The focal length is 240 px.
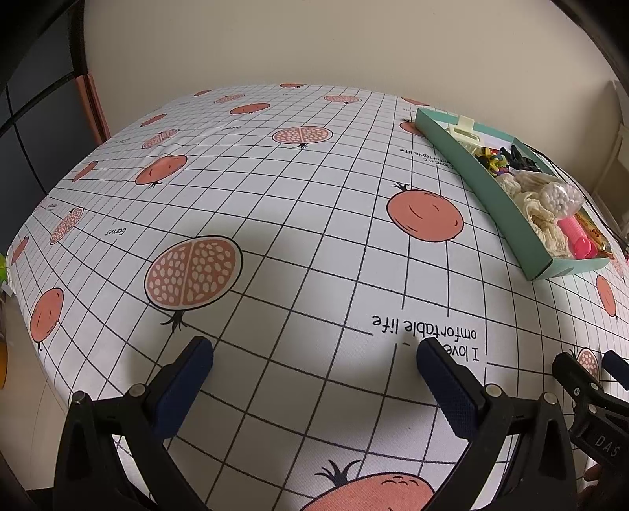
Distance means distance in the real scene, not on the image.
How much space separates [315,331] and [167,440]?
99 millimetres

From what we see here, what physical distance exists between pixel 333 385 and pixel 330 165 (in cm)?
18.9

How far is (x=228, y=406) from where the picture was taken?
0.10 m

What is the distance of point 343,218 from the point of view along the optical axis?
0.17m

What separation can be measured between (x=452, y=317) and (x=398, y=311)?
0.04 metres

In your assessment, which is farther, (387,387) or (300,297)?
(300,297)

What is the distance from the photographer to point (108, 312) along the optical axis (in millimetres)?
121

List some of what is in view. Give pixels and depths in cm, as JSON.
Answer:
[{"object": "tablecloth", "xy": [315, 203], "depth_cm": 17.9}]

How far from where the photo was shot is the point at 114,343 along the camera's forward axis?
0.358 ft

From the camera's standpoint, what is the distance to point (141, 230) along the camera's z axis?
0.17 m

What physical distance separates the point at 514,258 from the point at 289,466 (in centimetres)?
21.3

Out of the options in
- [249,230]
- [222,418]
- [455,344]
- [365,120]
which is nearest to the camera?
[222,418]

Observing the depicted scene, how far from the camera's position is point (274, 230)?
16.2cm

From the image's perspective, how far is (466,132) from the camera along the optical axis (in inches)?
8.94

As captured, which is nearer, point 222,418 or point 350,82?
point 222,418

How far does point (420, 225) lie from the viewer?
0.545 ft

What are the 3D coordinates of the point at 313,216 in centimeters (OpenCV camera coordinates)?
(0.0, -3.9, 17.0)

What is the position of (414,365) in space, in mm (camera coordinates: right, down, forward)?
(51, 48, 107)
